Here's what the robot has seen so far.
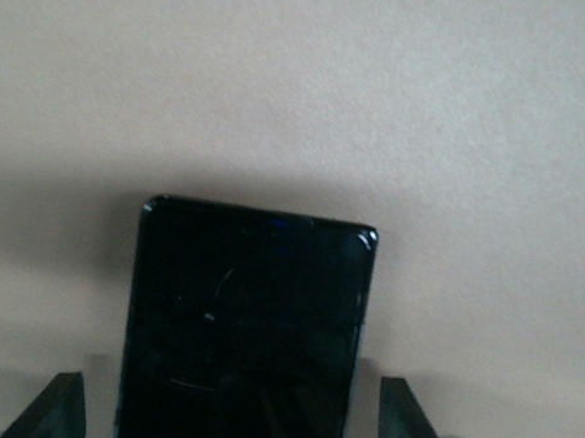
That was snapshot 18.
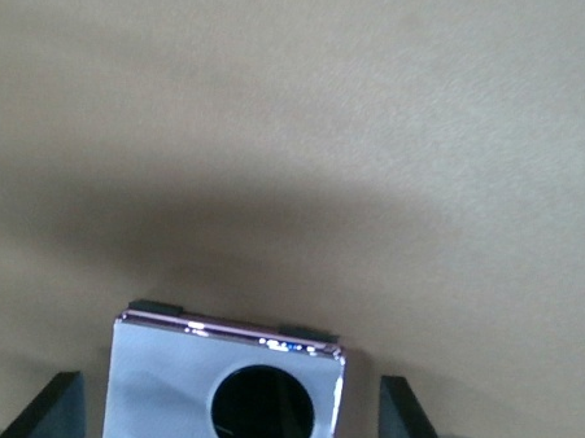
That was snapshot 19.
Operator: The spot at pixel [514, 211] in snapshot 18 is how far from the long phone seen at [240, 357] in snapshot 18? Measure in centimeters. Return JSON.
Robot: {"estimate_cm": 9.6}
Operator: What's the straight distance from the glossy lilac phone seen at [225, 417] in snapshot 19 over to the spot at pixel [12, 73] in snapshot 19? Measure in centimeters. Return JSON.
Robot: {"estimate_cm": 13.9}
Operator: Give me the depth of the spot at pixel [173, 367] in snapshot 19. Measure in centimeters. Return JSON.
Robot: {"estimate_cm": 15.4}
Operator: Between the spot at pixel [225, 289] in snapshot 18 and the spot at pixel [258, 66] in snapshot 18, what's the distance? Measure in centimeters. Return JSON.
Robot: {"estimate_cm": 6.9}
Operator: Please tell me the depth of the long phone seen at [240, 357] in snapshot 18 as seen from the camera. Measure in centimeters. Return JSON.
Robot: {"estimate_cm": 15.4}
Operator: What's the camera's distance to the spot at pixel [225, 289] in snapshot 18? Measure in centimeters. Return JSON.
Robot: {"estimate_cm": 15.2}
